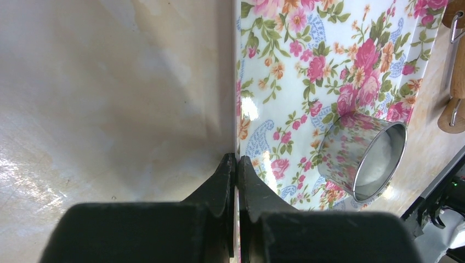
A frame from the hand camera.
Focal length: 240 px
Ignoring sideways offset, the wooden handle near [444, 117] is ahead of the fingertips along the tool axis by 5.1 inches.
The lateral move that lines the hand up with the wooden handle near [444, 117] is 10.6 inches to the right.
